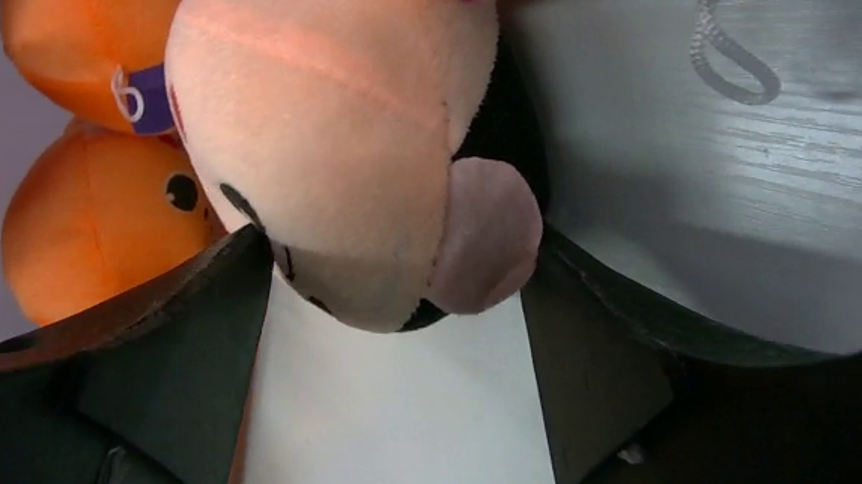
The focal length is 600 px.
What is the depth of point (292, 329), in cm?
30.6
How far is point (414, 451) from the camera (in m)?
0.223
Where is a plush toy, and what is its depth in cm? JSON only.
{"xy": [330, 56], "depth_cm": 11.7}
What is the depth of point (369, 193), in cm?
11.6
